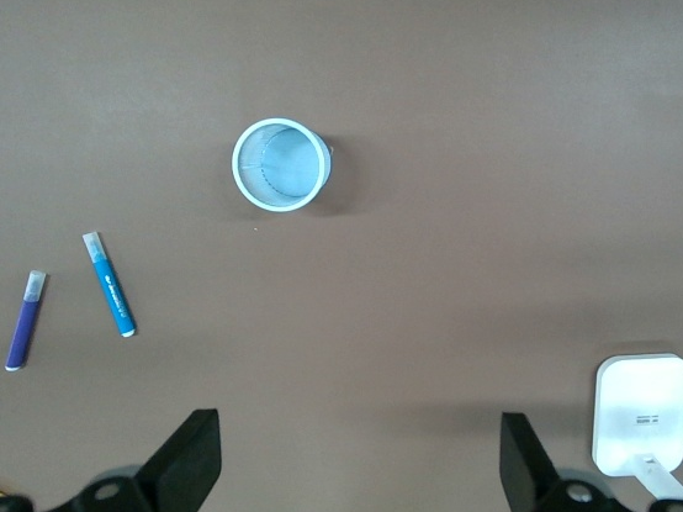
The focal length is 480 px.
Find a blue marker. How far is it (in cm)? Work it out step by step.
Pixel: (109, 283)
Endpoints: (90, 233), (130, 336)
Span in the image = sqrt((130 - 90)^2 + (336 - 233)^2) = 110 px
Real span: about 13.2 cm
Distance from the camera = focal length * real span / span in the image = 480 * 13.2 / 110 = 57.6 cm
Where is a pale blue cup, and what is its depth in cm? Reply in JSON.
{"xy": [281, 165], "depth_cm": 54.9}
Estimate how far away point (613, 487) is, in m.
0.654
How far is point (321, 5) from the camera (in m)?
0.527
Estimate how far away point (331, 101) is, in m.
0.547
